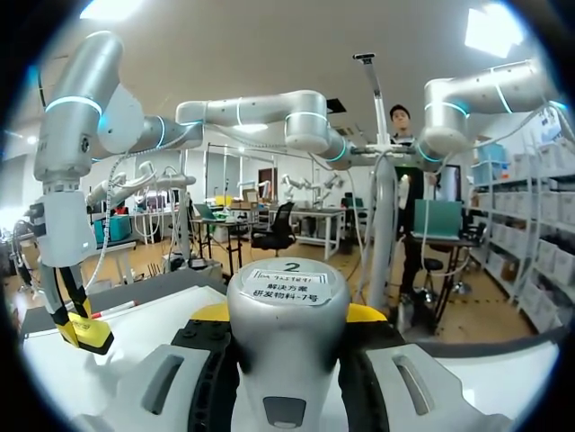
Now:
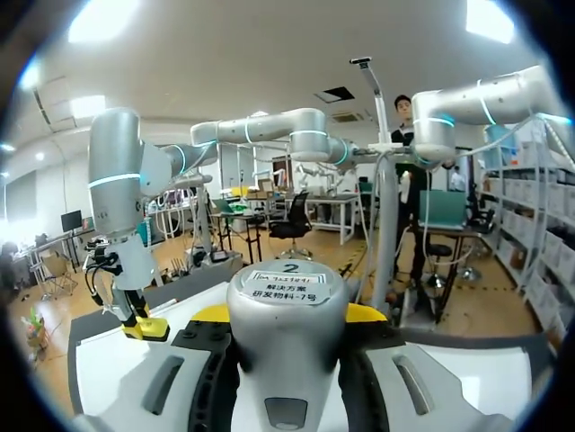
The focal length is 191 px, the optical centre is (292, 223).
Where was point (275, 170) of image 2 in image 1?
[260, 181]
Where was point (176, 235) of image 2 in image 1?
[155, 240]
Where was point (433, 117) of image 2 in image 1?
[447, 102]
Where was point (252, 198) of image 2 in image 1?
[235, 208]
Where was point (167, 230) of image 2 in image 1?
[147, 233]
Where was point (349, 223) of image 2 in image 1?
[334, 238]
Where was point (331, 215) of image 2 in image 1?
[316, 229]
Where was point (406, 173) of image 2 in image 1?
[405, 177]
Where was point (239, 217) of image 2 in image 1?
[221, 224]
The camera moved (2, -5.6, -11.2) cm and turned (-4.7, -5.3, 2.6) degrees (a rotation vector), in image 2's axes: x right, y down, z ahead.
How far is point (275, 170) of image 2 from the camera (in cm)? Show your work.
In image 1: (260, 181)
Lens distortion: small
Corrected for the turn = (260, 181) rotated by (4.7, 5.3, -2.6) degrees = (275, 166)
Parallax in y = 166 - 170 = -4 px, too small to triangulate
Depth ≈ 535.1 cm
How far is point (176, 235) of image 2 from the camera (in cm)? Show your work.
In image 1: (155, 240)
Lens distortion: too large to triangulate
Depth ≈ 408.4 cm
